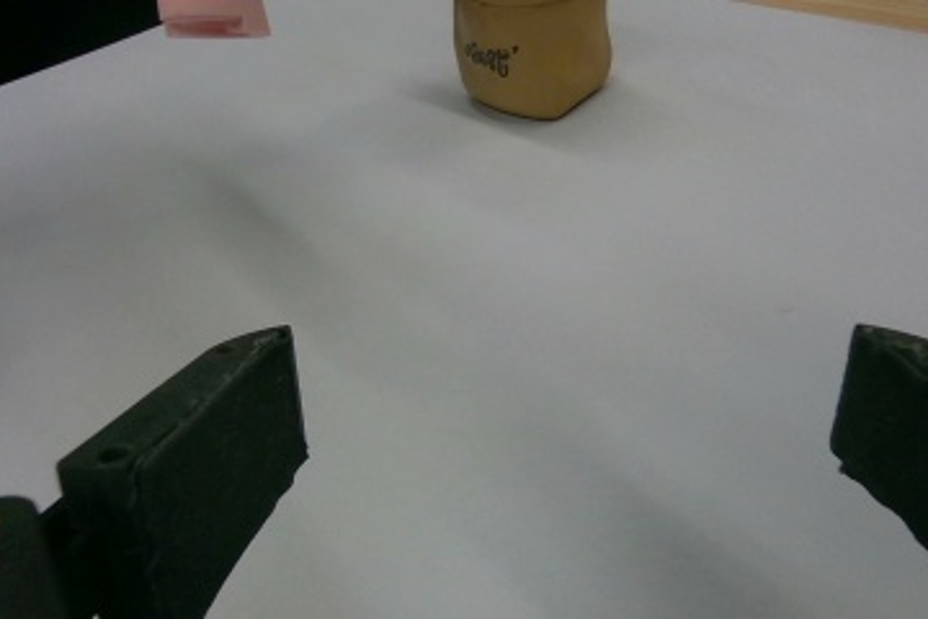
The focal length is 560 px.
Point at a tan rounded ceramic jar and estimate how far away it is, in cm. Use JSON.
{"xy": [532, 45], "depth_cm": 26.1}
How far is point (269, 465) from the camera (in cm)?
8.0
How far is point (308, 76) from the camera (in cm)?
38.2
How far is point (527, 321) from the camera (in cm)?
20.0
